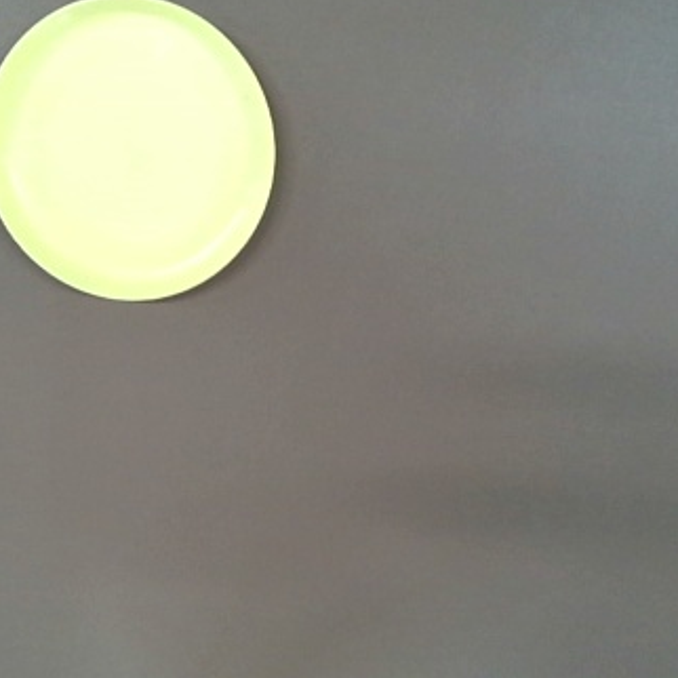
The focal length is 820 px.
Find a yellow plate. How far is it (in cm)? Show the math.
Position in the image: (127, 142)
Edge pixels: (21, 40), (234, 253)
Apparent size = √((234 - 21)² + (253 - 40)²) = 301 px
Physical size ≈ 18.3 cm
Depth = focal length × physical size / apparent size = 820 × 18.3 / 301 = 49.9 cm
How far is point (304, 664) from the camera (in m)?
0.65
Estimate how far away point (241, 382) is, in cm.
57.3
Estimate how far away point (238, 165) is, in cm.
52.1
